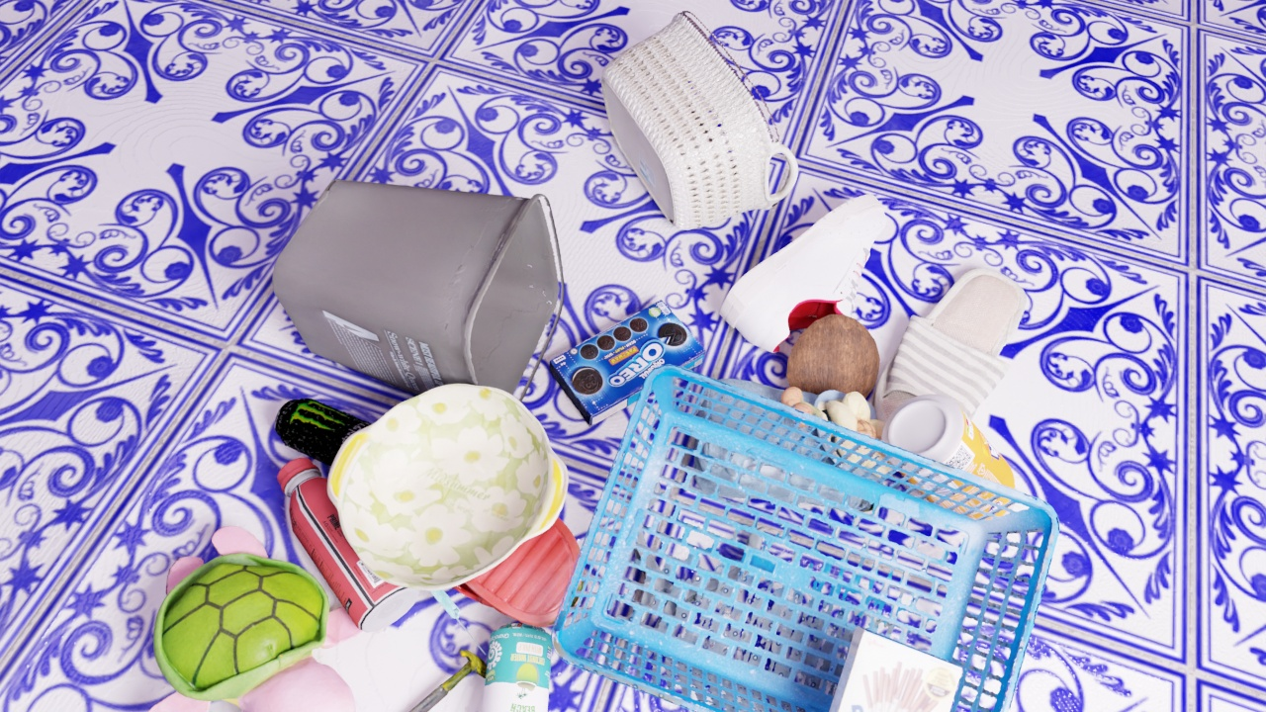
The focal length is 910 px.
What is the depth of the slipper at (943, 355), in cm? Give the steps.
Opposite edges: (957, 280), (887, 422)
Real span across the view ≈ 17.1 cm
Apparent span = √((957 - 887)² + (422 - 280)²) = 158 px
Distance = focal length · real span / apparent span = 910 · 17.1 / 158 = 98.5 cm
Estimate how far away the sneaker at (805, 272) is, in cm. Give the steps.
Opposite edges: (728, 323), (886, 208)
Real span across the view ≈ 21.8 cm
Apparent span = √((886 - 728)² + (323 - 208)²) = 195 px
Distance = focal length · real span / apparent span = 910 · 21.8 / 195 = 101.7 cm
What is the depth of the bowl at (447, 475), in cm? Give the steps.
Opposite edges: (351, 546), (540, 421)
Real span across the view ≈ 19.8 cm
Apparent span = √((540 - 351)² + (546 - 421)²) = 227 px
Distance = focal length · real span / apparent span = 910 · 19.8 / 227 = 79.4 cm
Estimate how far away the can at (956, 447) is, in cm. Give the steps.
Opposite edges: (881, 415), (1008, 462)
Real span across the view ≈ 12.6 cm
Apparent span = √((1008 - 881)² + (462 - 415)²) = 135 px
Distance = focal length · real span / apparent span = 910 · 12.6 / 135 = 84.9 cm
